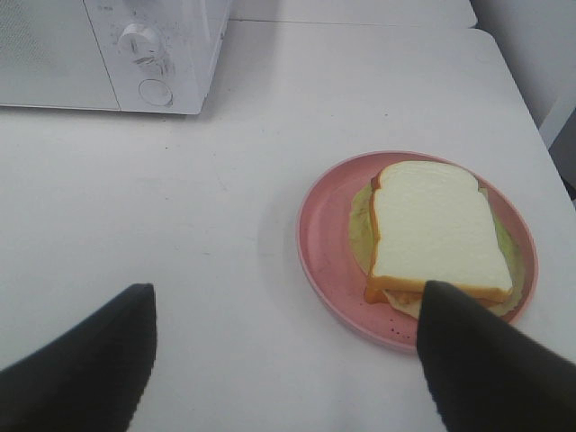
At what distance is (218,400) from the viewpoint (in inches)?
13.26

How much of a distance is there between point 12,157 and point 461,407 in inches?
20.88

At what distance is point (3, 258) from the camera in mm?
412

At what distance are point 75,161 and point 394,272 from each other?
1.179 feet

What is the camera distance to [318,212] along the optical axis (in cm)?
44.4

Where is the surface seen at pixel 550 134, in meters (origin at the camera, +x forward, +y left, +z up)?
(0.582, -0.336, 0.082)

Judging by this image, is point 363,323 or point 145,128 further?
point 145,128

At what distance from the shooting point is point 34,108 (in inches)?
21.69

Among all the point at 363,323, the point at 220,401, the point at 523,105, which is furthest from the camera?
the point at 523,105

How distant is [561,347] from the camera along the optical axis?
0.369m

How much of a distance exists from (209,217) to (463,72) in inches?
16.05

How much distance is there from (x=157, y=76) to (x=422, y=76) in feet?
1.134

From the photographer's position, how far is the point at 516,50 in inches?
25.36

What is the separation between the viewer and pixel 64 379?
0.242 feet

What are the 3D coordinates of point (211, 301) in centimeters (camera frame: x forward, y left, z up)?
(38.8, 6.5, -8.9)

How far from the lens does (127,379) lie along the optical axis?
9.9cm

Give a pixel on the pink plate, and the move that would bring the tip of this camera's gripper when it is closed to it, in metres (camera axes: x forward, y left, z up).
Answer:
(323, 243), offset (0.305, -0.034, -0.011)

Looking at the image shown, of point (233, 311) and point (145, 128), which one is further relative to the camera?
point (145, 128)
